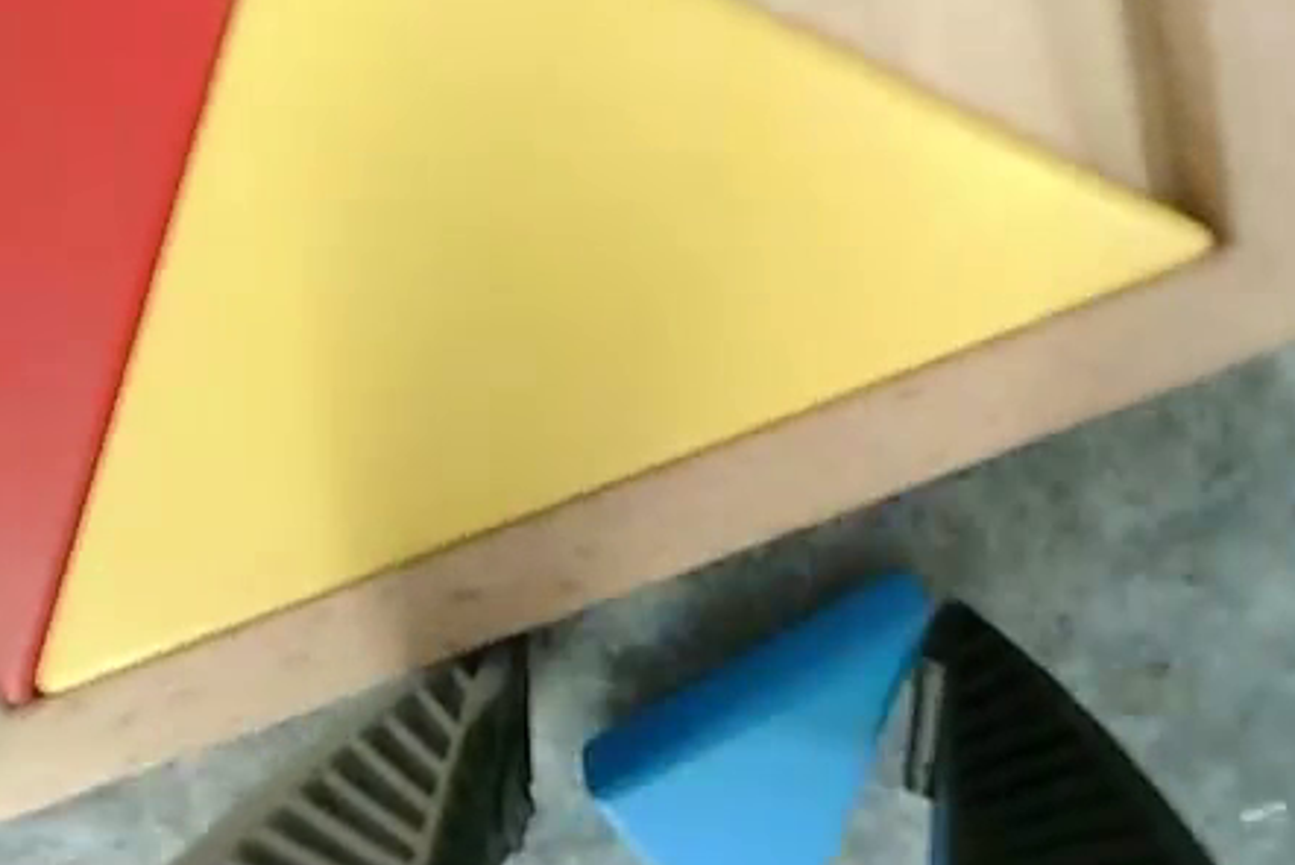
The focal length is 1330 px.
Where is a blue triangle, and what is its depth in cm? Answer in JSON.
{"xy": [763, 778], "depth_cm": 12.0}
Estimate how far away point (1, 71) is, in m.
0.09
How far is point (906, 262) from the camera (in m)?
0.10
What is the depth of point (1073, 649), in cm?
13.0
